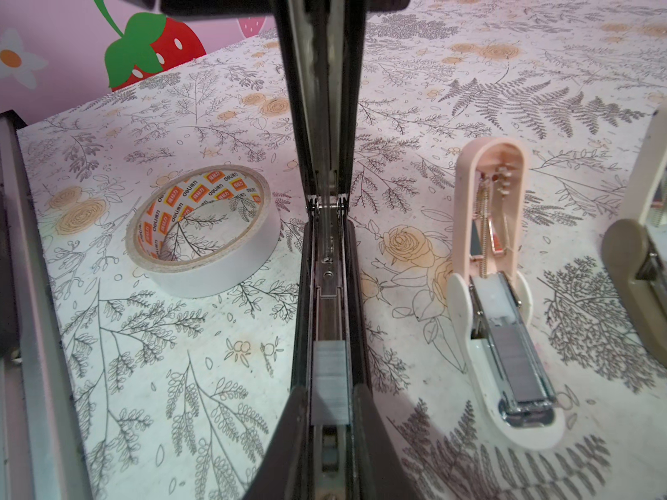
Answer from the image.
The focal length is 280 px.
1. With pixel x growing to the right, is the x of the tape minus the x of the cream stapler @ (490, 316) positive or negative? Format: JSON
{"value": "negative"}
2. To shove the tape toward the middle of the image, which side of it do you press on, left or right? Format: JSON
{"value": "left"}
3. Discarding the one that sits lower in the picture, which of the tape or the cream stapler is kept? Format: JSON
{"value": "the tape"}
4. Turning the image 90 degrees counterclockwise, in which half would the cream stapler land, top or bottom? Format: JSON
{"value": "top"}
